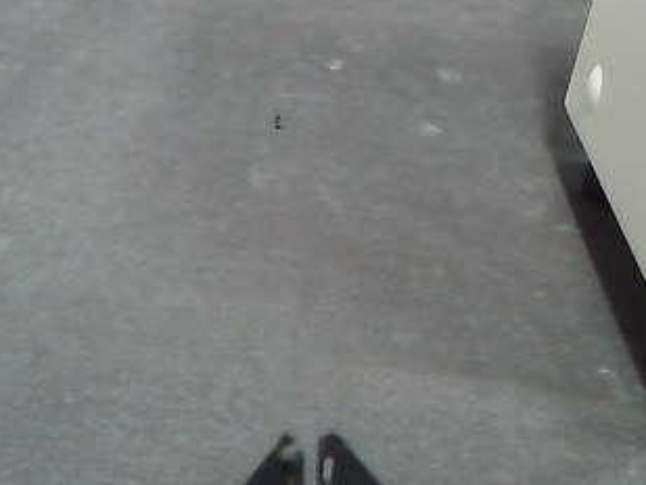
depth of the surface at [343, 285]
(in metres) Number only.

0.356

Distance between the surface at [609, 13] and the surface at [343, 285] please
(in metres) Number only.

0.156

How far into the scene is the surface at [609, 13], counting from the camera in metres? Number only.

0.386

